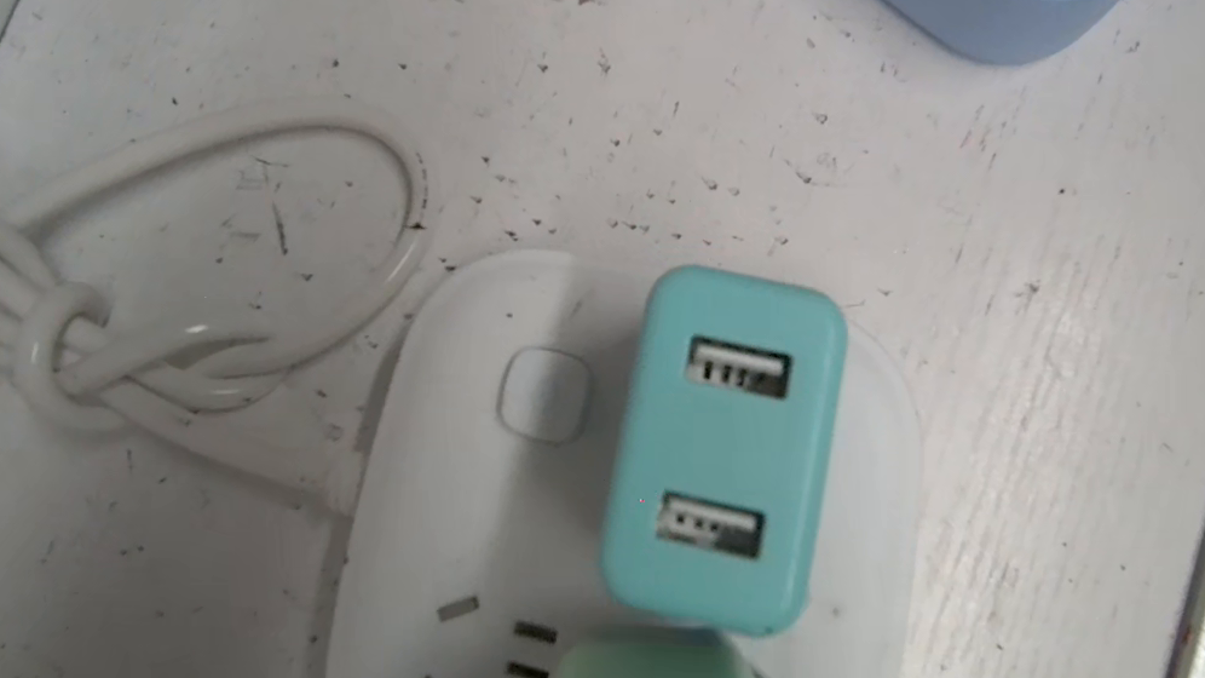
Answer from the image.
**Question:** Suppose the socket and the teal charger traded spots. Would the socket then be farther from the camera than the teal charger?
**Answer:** No.

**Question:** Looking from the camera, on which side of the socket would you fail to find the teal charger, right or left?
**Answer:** Left.

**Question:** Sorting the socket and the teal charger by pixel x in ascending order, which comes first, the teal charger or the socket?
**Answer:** The socket.

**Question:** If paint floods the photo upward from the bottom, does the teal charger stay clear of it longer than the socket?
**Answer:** No.

